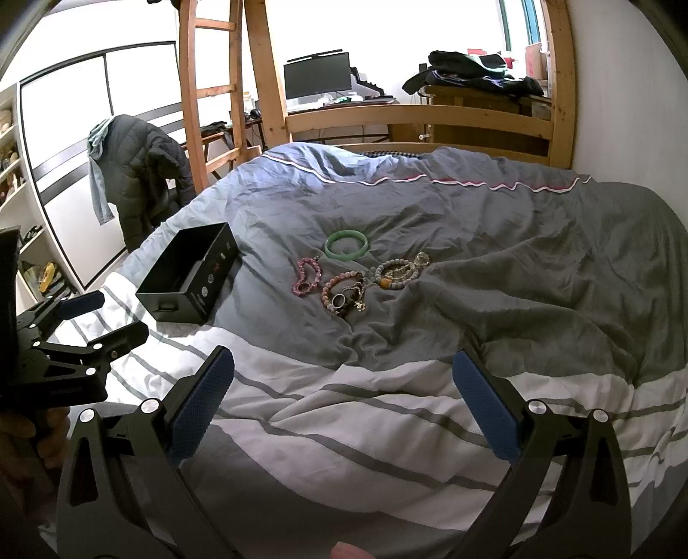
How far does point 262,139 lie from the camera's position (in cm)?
205.2

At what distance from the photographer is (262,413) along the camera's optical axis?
23.6cm

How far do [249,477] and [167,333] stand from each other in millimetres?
290

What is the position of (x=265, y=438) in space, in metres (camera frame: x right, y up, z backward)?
(-0.068, -0.136, -0.189)

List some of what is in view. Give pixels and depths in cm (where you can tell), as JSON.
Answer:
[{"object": "black open box", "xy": [189, 273]}, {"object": "green bangle", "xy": [346, 244]}, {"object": "monitor", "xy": [318, 78], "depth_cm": 157.3}, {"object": "pale bead bracelet", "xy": [398, 271]}, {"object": "pink bead bracelet", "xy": [308, 275]}]

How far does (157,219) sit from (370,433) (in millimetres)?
1756

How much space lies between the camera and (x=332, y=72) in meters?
1.52

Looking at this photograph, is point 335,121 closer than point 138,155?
Yes

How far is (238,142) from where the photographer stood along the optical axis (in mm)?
905

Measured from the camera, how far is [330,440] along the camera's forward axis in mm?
179

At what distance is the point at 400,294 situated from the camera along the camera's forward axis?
1.084 feet

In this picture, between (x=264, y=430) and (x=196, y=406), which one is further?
(x=264, y=430)

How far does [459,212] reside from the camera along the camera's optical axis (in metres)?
0.45

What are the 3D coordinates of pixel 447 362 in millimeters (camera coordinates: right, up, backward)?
(104, -85, -246)

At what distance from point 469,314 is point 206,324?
35.5 cm

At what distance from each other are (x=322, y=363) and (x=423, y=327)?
123mm

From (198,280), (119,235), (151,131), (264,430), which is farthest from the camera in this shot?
(119,235)

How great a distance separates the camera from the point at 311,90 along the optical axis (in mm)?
1653
